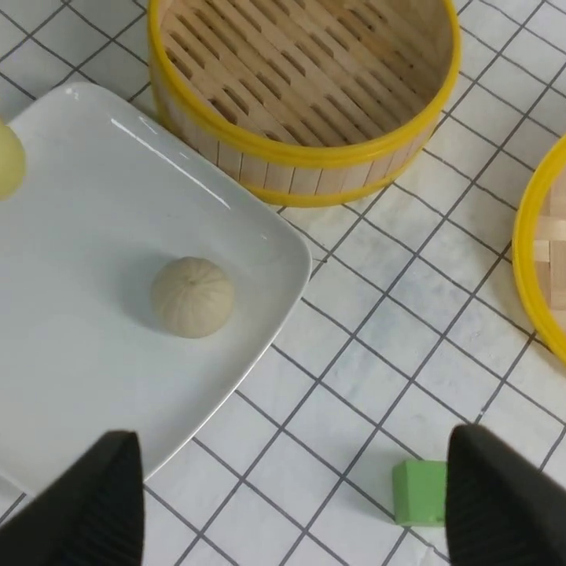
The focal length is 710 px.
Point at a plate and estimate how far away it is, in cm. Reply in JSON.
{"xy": [2, 323], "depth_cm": 46.1}
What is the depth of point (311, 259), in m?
0.469
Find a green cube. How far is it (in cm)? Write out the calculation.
Position in the image: (418, 474)
Endpoints: (419, 461), (419, 525)
Apparent size = 525 − 461 = 64 px
Actual size ≈ 3.5 cm
Depth = focal length × actual size / apparent size = 710 × 3.5 / 64 = 38.8 cm
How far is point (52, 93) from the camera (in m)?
0.511
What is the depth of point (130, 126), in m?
0.517
